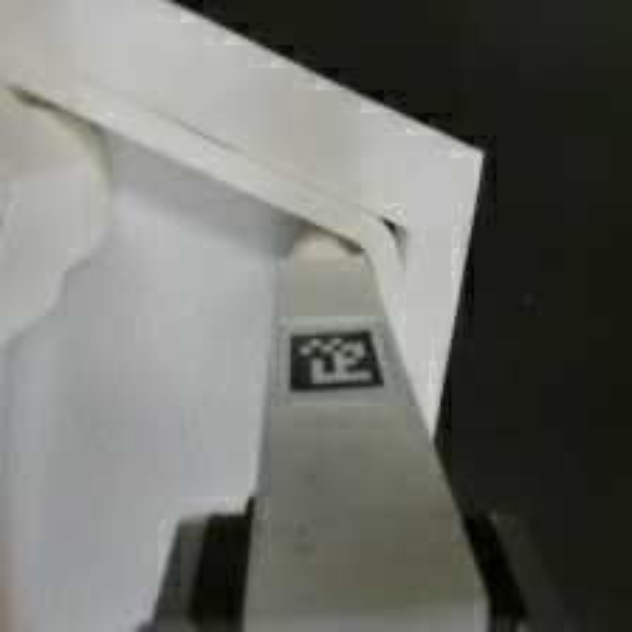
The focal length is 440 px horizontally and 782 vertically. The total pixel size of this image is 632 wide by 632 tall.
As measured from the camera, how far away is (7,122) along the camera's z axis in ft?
0.46

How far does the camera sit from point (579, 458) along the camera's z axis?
0.20m

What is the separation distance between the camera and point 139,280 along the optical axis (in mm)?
185

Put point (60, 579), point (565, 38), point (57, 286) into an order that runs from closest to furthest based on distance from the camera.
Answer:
point (57, 286) < point (565, 38) < point (60, 579)

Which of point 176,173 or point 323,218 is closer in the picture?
point 323,218

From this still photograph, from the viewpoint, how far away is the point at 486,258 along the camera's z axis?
0.19 metres

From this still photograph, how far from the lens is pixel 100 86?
0.15 meters

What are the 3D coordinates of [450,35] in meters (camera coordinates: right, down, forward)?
(0.051, -0.062, 0.177)

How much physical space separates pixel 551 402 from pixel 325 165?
120mm

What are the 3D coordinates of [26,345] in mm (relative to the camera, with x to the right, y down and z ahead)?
(-123, 8, 187)

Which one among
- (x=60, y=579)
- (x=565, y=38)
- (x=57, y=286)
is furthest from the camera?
(x=60, y=579)

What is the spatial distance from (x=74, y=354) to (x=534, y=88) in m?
0.20

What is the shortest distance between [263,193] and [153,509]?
99 mm

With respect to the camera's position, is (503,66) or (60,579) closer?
(503,66)

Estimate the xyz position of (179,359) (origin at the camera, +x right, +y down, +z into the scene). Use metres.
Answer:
(-0.060, 0.012, 0.190)

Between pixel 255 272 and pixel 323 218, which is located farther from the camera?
pixel 255 272

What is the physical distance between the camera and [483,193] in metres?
0.18

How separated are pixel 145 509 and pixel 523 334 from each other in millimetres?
171

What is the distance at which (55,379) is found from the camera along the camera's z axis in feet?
0.62

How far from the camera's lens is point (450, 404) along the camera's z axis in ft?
0.64

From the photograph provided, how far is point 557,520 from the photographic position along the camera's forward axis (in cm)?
20.5

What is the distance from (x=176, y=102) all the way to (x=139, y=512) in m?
0.11

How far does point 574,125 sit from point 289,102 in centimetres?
11.8
